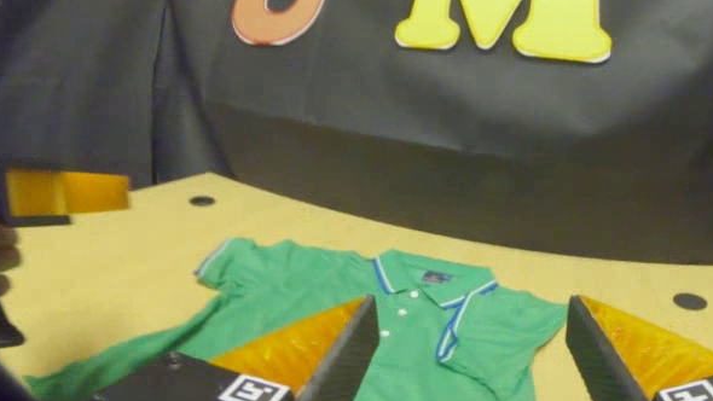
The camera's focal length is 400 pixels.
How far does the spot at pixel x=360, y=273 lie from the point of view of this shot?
0.532 m
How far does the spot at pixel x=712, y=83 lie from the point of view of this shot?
0.342 m
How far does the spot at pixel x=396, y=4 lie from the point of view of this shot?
0.583 m
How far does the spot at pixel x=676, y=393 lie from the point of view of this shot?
0.057 m
